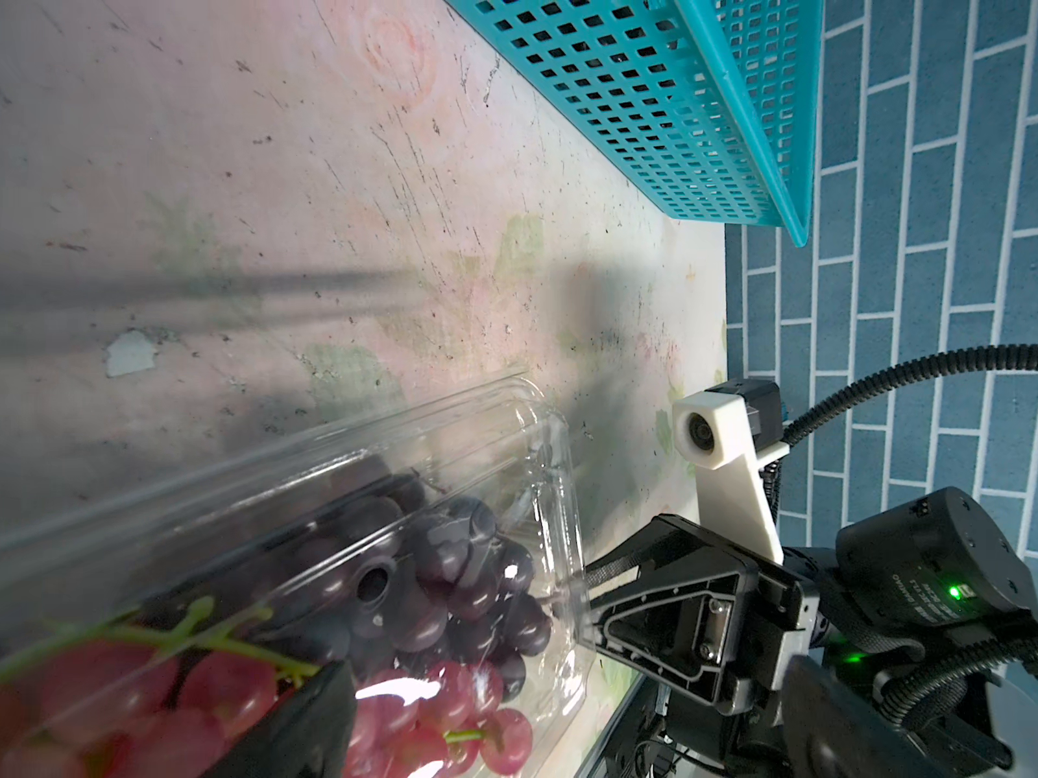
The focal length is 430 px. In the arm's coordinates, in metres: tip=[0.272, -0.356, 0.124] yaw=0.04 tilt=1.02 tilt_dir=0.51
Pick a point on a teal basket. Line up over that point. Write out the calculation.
Teal basket: at (682, 82)
Going straight down, the gripper lands at: (318, 553)
Offset right in the image ~ 0.122 m
Offset up in the image ~ 0.181 m
Image right, in the arm's axes = (cos(yaw), sin(yaw)) = (cos(0.04), sin(0.04)) = (0.999, 0.040)
Image up, in the arm's axes = (-sin(yaw), cos(yaw)) = (-0.040, 0.999)
Move = offset right * image right + offset up * image up = 0.122 * (0.999, 0.040) + 0.181 * (-0.040, 0.999) = (0.115, 0.186) m
New position = tip + move = (0.272, -0.356) + (0.115, 0.186) = (0.387, -0.170) m
Distance to move = sqrt(0.115**2 + 0.186**2) = 0.219 m
Already lined up (within 0.02 m)? 0.219 >= 0.02, so no
